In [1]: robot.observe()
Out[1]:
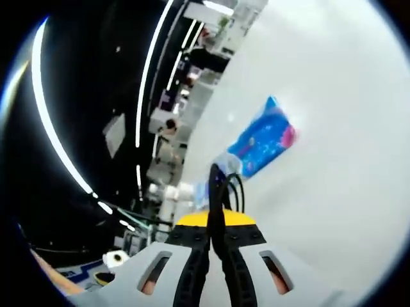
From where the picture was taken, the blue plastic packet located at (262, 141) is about 8.1 in away.
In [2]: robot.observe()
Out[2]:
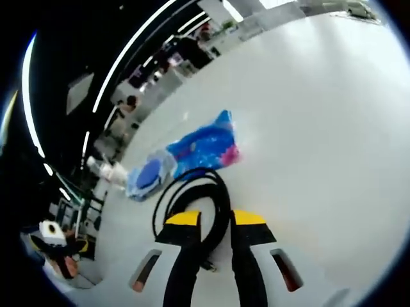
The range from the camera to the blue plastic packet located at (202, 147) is 8.3 in.
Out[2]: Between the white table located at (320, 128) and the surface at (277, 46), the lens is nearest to the white table located at (320, 128).
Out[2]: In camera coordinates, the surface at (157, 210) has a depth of 8.5 in.
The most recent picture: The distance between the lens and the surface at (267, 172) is 5.3 in.
